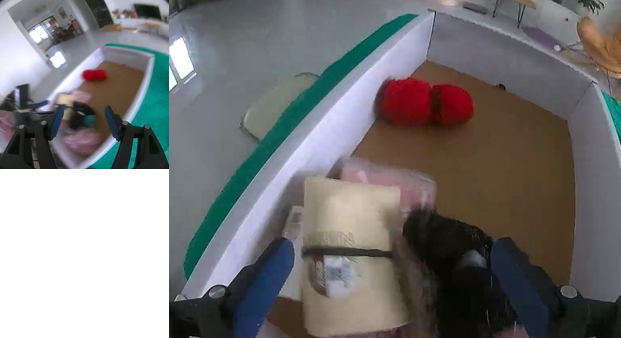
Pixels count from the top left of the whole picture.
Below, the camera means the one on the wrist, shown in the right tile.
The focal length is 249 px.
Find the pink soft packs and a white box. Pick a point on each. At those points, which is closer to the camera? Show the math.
Pink soft packs: at (407, 185), depth ≈ 25.4 cm
White box: at (324, 119), depth ≈ 21.3 cm
Depths: 21.3 < 25.4
Answer: white box
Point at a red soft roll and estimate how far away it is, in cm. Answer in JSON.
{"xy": [424, 101], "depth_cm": 30.0}
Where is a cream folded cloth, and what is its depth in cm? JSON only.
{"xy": [348, 255], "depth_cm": 16.9}
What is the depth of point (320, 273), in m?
0.157
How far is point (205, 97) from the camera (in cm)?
130.8
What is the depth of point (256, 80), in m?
1.387
